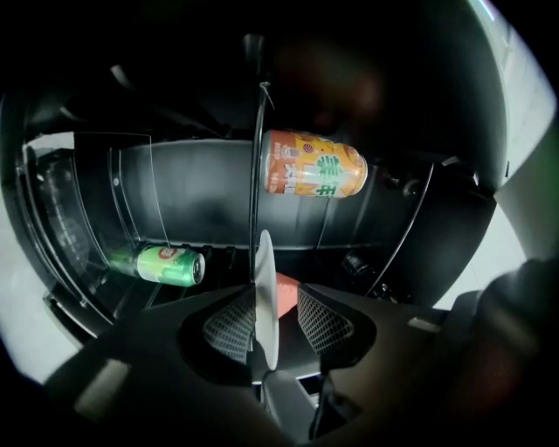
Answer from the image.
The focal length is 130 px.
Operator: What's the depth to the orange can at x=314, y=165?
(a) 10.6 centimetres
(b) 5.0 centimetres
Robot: (a) 10.6 centimetres
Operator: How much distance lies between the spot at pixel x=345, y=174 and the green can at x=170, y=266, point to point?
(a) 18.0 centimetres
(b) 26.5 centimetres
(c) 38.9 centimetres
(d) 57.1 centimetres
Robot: (b) 26.5 centimetres
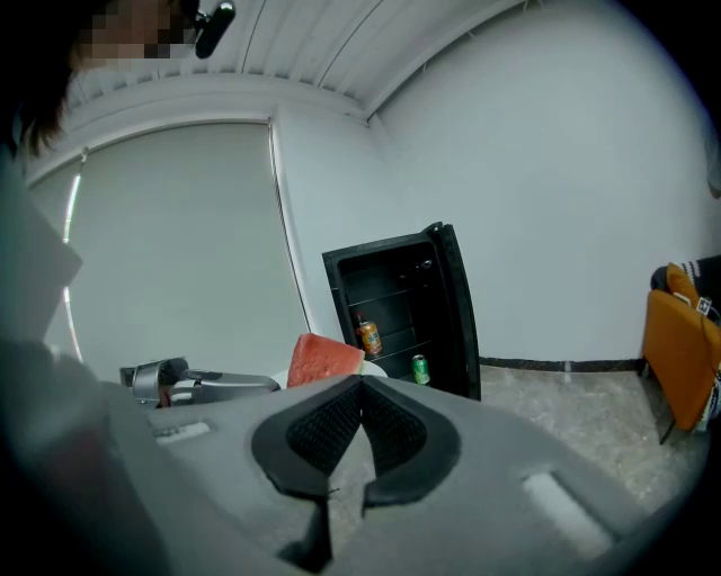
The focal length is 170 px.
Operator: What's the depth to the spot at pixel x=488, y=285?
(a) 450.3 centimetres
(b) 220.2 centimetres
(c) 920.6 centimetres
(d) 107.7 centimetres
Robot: (d) 107.7 centimetres
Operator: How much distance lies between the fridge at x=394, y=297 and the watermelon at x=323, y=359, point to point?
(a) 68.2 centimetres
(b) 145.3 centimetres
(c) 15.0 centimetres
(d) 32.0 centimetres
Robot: (a) 68.2 centimetres
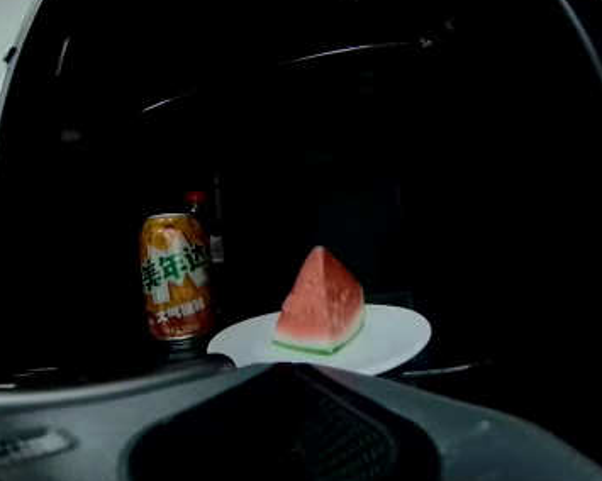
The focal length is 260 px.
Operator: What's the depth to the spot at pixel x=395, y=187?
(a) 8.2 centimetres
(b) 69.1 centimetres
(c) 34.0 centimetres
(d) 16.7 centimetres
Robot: (c) 34.0 centimetres
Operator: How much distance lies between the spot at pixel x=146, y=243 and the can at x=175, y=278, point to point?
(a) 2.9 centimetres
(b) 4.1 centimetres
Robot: (b) 4.1 centimetres
